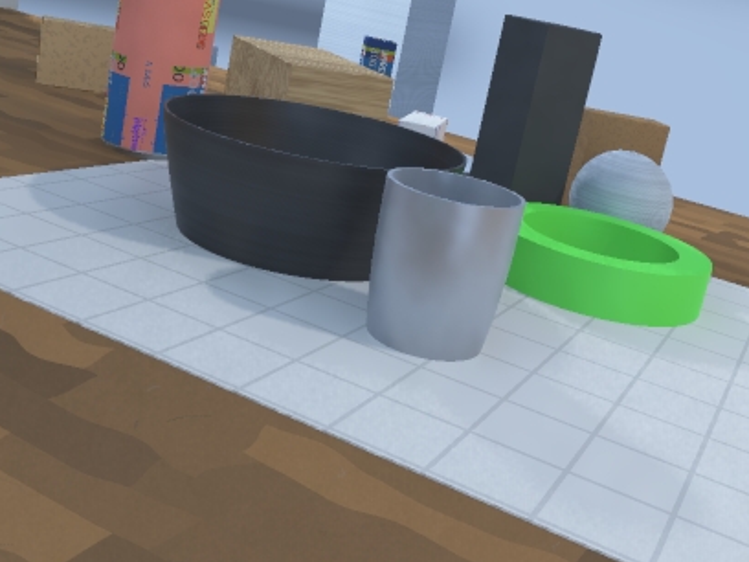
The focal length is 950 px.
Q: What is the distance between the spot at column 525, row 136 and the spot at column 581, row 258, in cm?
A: About 10.6 centimetres.
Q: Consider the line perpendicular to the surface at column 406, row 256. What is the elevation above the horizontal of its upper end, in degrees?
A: About 2 deg.
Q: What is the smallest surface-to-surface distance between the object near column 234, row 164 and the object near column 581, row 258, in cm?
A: About 2.6 centimetres.
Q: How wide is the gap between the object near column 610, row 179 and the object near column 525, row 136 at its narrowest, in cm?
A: About 0.4 centimetres.
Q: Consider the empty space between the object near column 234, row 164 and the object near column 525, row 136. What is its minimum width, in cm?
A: About 5.3 centimetres.
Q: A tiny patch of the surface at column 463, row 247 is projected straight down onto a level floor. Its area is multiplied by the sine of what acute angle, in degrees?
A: About 1 deg.
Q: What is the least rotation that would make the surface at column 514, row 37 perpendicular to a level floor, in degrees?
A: About 0 deg.
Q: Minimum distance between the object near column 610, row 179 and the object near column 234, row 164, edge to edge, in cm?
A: About 9.9 centimetres.
